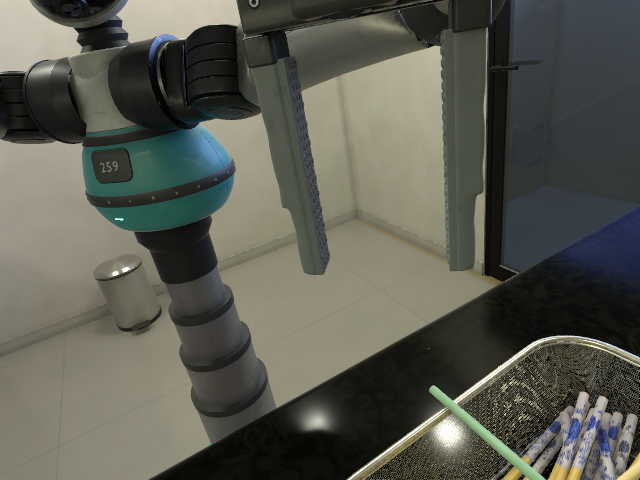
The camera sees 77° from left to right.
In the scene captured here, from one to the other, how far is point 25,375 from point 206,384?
1866 millimetres

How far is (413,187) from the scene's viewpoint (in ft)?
7.989

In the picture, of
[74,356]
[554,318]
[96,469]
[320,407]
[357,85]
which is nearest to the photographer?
[320,407]

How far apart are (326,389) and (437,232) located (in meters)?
2.012

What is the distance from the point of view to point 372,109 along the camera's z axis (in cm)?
252.2

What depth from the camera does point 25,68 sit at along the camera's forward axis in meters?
1.905

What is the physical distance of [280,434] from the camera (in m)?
0.461

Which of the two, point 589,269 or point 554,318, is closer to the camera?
point 554,318

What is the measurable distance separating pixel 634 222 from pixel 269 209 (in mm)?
2220

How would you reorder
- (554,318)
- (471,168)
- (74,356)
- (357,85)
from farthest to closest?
(357,85), (74,356), (554,318), (471,168)

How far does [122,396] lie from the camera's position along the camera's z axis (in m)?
1.791

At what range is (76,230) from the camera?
2221mm

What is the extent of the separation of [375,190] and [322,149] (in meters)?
0.470

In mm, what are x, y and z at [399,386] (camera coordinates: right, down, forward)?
(98, 181, 495)

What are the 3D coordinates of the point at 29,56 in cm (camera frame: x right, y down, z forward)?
(-137.6, -86.9, 189.8)

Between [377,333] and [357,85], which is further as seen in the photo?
[357,85]

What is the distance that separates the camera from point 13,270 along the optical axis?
213.5 centimetres

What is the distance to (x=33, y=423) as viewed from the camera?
1731 mm

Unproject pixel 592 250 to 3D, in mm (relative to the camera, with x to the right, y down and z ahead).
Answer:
(470, 18, 692)

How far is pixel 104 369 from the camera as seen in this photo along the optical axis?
1981 mm

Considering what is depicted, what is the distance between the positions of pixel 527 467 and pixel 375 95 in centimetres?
240.3

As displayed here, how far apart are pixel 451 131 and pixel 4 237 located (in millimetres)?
2547
